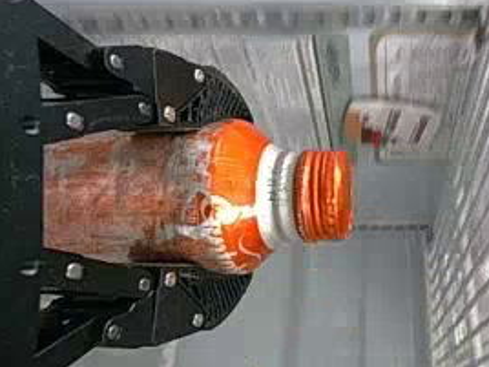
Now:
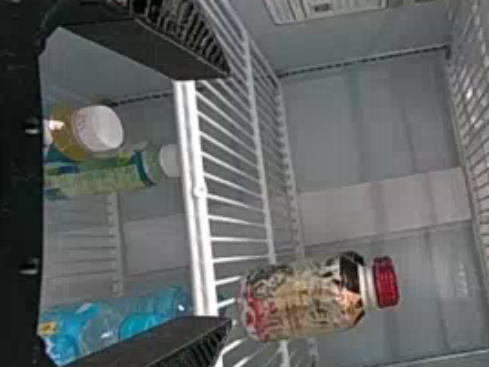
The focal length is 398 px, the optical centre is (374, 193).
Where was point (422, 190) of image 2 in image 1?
out of view
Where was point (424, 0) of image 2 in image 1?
[388, 160]
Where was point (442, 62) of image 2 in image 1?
[421, 247]
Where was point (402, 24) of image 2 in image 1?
[361, 189]
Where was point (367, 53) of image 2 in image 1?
hidden
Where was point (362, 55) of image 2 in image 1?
hidden
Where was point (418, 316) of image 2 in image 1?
out of view
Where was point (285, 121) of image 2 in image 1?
hidden
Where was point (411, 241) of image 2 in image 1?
out of view
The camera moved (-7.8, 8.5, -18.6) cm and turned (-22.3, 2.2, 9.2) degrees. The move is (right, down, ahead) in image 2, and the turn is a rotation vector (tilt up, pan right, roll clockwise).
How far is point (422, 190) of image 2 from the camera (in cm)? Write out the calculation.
Match in image 1: out of view, so can't triangulate
Estimated depth ≈ 62.1 cm
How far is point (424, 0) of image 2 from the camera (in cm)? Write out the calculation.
Match in image 1: (388, 160)
Lens distortion: small
Without the rotation = (388, 160) rotated by (22.3, -2.2, -9.2) degrees = (354, -10)
Shift in x = 354 - 424 = -70 px
Pixels from centre = 354 - 374 = -20 px
Depth = (focal length × move right - pixels from centre × move ahead) / shift = (398 × (-7.8) - (-20) × (-18.6)) / (-70) = (-3104.4 - 372) / (-70) = -3476.4 / (-70) = 49.7 cm
